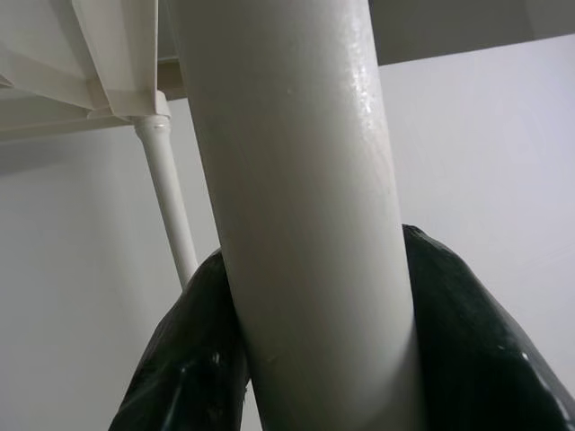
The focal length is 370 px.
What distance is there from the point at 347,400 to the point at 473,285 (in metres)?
0.029

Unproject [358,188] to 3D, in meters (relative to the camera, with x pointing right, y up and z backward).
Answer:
(0.012, 0.004, -0.058)

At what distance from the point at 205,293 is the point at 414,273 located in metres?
0.040

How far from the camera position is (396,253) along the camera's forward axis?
63mm

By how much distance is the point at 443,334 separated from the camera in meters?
0.060

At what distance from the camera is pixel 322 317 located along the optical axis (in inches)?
2.29

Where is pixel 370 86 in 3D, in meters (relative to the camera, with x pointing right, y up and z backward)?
(0.014, 0.021, -0.061)

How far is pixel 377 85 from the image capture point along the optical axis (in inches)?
2.51

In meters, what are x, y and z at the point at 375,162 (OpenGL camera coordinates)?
(0.015, 0.008, -0.061)

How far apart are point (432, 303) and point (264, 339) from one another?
30 millimetres

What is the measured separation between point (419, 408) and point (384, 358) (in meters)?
0.012

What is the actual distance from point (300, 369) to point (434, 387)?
0.94 inches

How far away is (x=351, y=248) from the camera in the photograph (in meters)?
0.058

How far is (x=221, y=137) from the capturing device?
0.061 meters

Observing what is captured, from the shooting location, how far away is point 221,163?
0.062 m

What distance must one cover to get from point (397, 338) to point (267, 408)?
2.9cm

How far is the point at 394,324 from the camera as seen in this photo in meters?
0.061

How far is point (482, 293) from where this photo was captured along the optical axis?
62 millimetres
